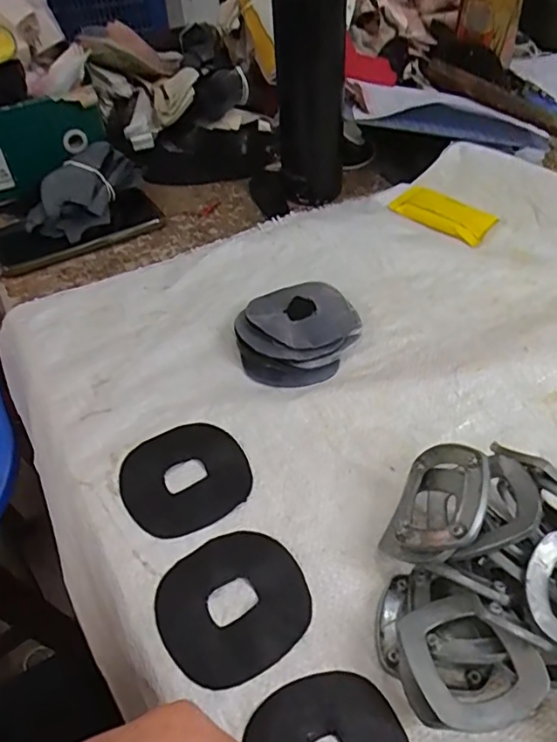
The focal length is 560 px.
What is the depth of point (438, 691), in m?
0.26
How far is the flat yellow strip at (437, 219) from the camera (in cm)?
55.7
